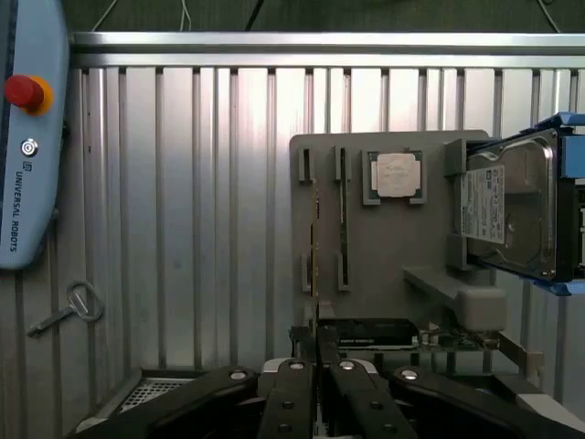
From where this photo was taken, how far away is pixel (494, 171)? Use millimeters. Answer in a sentence. Pixel (494, 171) lies at roughly 287 mm from the camera.
From where this photo was taken, how far away is pixel (513, 196)? Use millimeters. Answer in a sentence. Pixel (513, 196) lies at roughly 263 mm from the camera.
From where this photo was taken, how far away is pixel (168, 283)? Use millimeters. Answer in a sentence. Pixel (168, 283) lies at roughly 384 mm from the camera.
